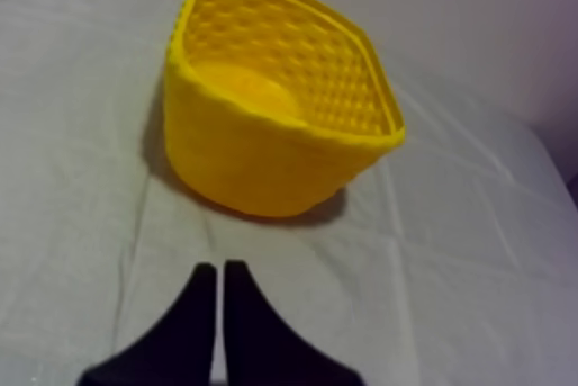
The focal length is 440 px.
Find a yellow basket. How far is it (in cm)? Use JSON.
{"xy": [283, 120], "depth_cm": 24.3}
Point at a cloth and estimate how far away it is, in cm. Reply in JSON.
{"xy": [32, 233], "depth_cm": 26.1}
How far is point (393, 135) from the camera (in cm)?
28.0
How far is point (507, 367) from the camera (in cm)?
31.8
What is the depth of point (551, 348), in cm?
35.2
